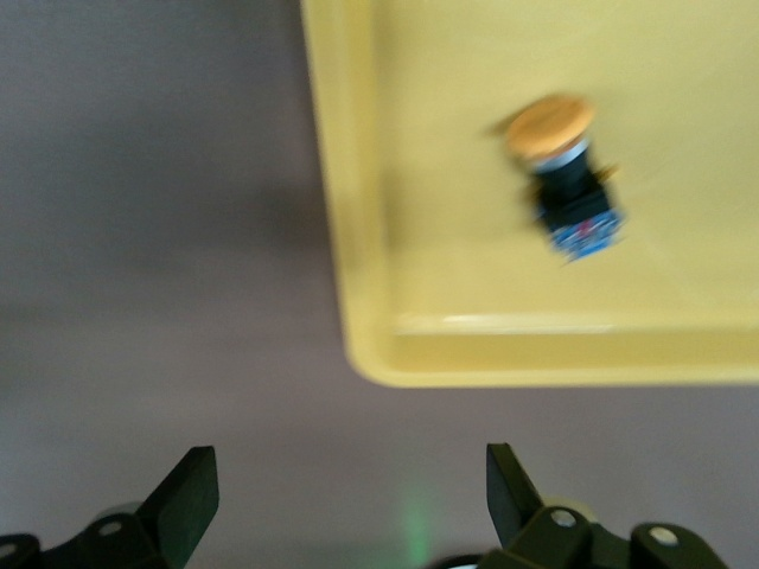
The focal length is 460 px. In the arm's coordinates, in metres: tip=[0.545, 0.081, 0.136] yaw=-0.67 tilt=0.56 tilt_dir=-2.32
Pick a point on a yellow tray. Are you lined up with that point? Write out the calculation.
Yellow tray: pixel (459, 296)
Going straight down, the gripper lands at: (370, 256)
Error right in the picture ≈ 0.055 m
Error up in the picture ≈ -0.041 m
Picture right, in the arm's axes = (cos(yaw), sin(yaw)) = (cos(-0.67), sin(-0.67)) = (0.784, -0.621)
Picture up, in the arm's axes = (-sin(yaw), cos(yaw)) = (0.621, 0.784)
Move = error right × picture right + error up × picture up = 0.055 × (0.784, -0.621) + (-0.041) × (0.621, 0.784) = (0.018, -0.066) m
Target = tip + move = (0.545, 0.081) + (0.018, -0.066) = (0.563, 0.015) m
Distance to move = √(0.018² + (-0.066)²) = 0.068 m
Lined up (within 0.02 m)? 0.068 ≥ 0.02, so no
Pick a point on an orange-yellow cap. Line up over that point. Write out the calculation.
Orange-yellow cap: pixel (554, 121)
Going straight down, the gripper lands at: (370, 256)
Error right in the picture ≈ 0.085 m
Error up in the picture ≈ 0.078 m
Picture right, in the arm's axes = (cos(yaw), sin(yaw)) = (cos(-0.67), sin(-0.67)) = (0.784, -0.621)
Picture up, in the arm's axes = (-sin(yaw), cos(yaw)) = (0.621, 0.784)
Move = error right × picture right + error up × picture up = 0.085 × (0.784, -0.621) + 0.078 × (0.621, 0.784) = (0.115, 0.008) m
Target = tip + move = (0.545, 0.081) + (0.115, 0.008) = (0.660, 0.089) m
Distance to move = √(0.115² + 0.008²) = 0.115 m
Lined up before moving (within 0.02 m)? 0.115 ≥ 0.02, so no
